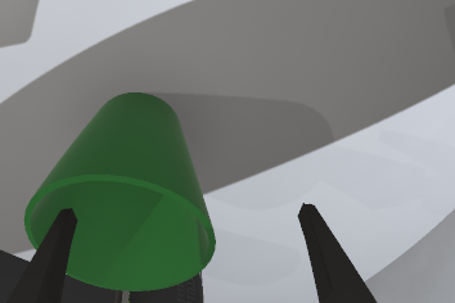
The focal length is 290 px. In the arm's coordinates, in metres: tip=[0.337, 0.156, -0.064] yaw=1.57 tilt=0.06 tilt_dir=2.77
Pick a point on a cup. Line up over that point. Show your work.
Cup: at (127, 216)
Going straight down, the gripper lands at: (186, 183)
Error right in the picture ≈ -0.038 m
Error up in the picture ≈ -0.055 m
Picture right, in the arm's axes = (cos(yaw), sin(yaw)) = (cos(1.57), sin(1.57)) = (0.001, 1.000)
Picture up, in the arm's axes = (-sin(yaw), cos(yaw)) = (-1.000, 0.001)
Move = error right × picture right + error up × picture up = -0.038 × (0.001, 1.000) + (-0.055) × (-1.000, 0.001) = (0.055, -0.038) m
Goal = tip + move = (0.337, 0.156) + (0.055, -0.038) = (0.392, 0.118) m
Length of the move = √(0.055² + (-0.038)²) = 0.067 m
Lined up before the move (within 0.02 m)? 0.067 ≥ 0.02, so no
